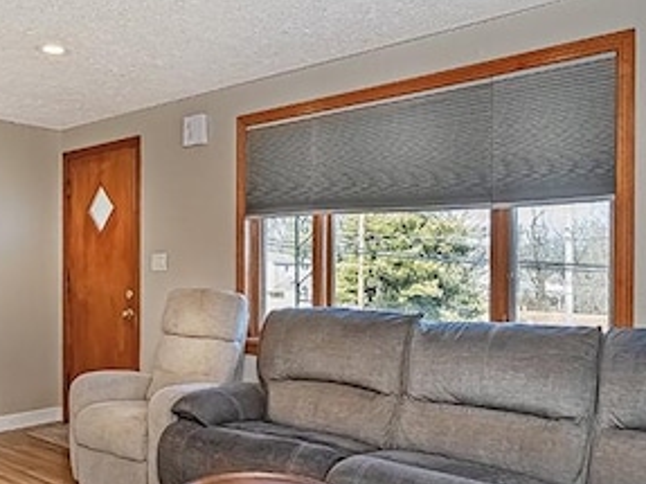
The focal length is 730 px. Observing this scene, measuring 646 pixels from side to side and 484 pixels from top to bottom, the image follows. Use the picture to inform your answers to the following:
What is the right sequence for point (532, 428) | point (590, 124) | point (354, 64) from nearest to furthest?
point (532, 428)
point (590, 124)
point (354, 64)

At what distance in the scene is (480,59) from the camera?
3.78 metres

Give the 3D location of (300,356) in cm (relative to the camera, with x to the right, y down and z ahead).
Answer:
(-12, 58, 364)

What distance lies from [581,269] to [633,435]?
1.00 m

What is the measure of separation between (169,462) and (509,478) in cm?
148

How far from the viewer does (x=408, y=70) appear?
4.00 m

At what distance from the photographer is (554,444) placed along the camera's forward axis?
283 cm

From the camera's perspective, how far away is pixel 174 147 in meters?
4.95

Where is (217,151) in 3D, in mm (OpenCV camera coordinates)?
(-693, -564, 4730)

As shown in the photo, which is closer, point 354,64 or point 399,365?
point 399,365

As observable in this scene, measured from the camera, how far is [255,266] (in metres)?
4.55

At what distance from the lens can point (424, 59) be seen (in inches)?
156

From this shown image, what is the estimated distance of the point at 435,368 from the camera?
3.22m

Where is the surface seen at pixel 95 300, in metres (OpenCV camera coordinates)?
(-1.76, 0.44, 5.43)

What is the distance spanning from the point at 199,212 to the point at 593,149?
2340 millimetres

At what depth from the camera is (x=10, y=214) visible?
211 inches

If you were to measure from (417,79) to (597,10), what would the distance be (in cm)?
83

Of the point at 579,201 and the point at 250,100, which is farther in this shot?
the point at 250,100

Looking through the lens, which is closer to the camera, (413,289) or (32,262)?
(413,289)

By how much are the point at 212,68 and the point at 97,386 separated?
76.6 inches

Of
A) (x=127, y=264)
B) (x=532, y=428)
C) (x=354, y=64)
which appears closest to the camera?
(x=532, y=428)

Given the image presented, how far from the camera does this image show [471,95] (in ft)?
12.5

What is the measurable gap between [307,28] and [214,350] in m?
1.74
